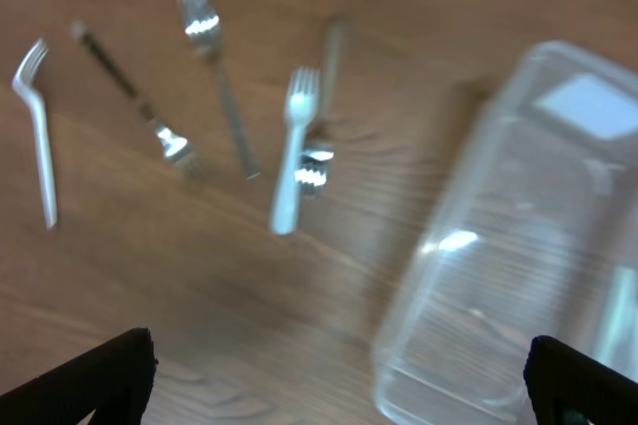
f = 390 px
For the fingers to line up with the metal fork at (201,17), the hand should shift 13.9 cm left.
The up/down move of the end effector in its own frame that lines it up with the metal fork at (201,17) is 8.1 cm up.
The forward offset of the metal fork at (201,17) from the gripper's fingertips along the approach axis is 34.8 cm.
